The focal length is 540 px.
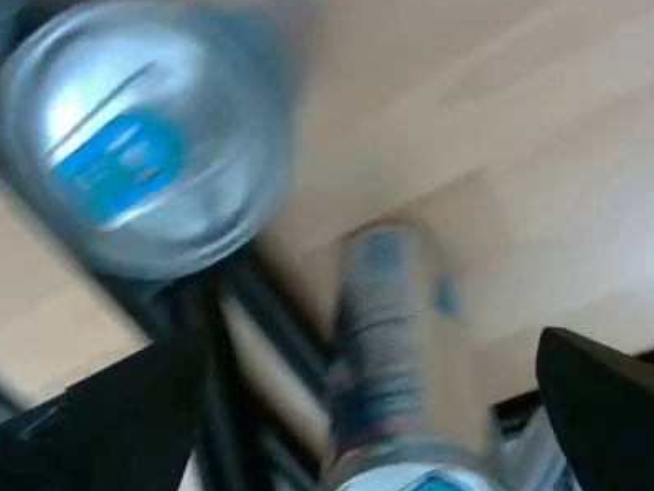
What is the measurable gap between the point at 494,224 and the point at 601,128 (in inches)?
2.21

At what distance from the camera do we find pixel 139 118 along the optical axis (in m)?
0.092

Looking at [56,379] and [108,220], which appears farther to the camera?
[56,379]

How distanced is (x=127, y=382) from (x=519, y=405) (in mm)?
267

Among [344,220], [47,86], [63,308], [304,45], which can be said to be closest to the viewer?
[47,86]

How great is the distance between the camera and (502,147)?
222 mm

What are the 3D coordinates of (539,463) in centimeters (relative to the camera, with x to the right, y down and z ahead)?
(10.9, 11.2, 27.5)

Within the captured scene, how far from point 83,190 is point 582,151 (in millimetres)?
196

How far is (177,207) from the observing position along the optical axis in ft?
0.334

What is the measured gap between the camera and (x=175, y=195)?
10.0 centimetres

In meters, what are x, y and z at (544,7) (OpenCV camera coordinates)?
(0.078, -0.086, 0.196)

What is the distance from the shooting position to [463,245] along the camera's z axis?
0.245 meters

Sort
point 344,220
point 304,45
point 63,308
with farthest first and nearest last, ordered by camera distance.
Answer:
point 63,308 → point 344,220 → point 304,45

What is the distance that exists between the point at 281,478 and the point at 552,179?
8.68 inches

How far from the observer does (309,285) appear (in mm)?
257

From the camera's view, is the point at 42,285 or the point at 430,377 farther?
the point at 42,285

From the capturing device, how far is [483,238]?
0.243 metres

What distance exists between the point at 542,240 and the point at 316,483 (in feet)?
0.622

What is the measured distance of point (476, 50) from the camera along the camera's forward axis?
0.204m

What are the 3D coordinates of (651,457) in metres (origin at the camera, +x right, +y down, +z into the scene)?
(0.044, 0.029, 0.073)

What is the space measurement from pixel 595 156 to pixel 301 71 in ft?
0.410

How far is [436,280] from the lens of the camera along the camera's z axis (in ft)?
0.692
